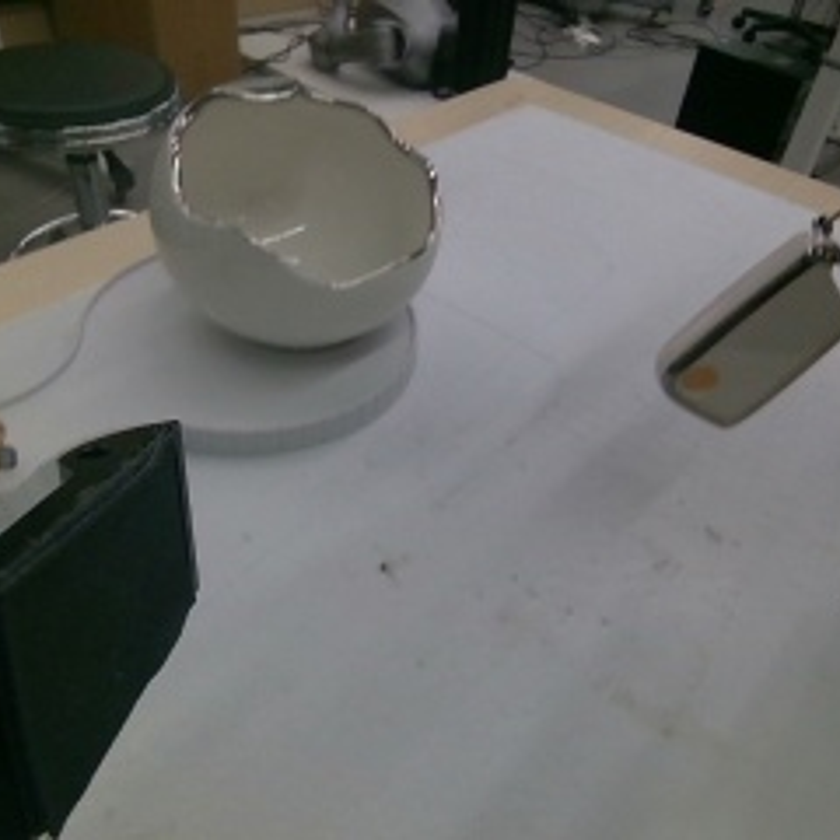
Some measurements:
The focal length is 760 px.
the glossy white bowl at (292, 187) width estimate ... 12.2 centimeters
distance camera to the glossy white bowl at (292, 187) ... 40.1 centimeters
